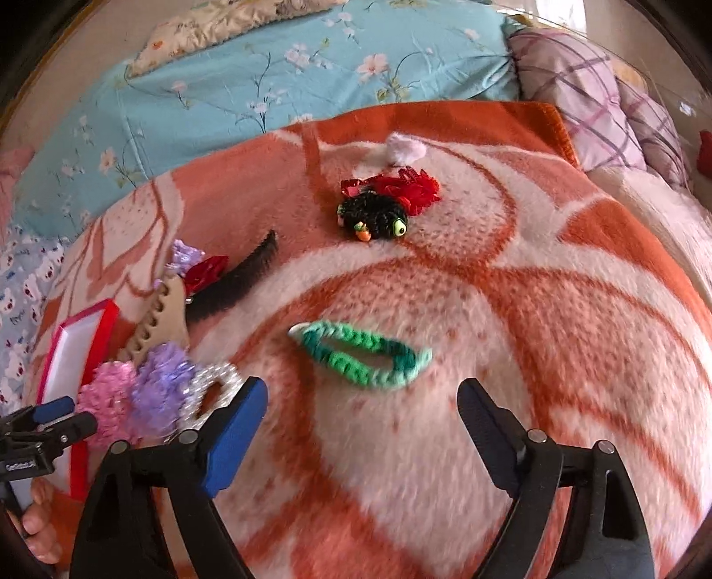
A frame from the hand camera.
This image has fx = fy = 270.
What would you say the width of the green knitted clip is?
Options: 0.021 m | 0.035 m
0.035 m
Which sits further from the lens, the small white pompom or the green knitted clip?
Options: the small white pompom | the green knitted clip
the small white pompom
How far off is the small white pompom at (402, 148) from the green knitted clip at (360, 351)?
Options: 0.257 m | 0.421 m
0.257 m
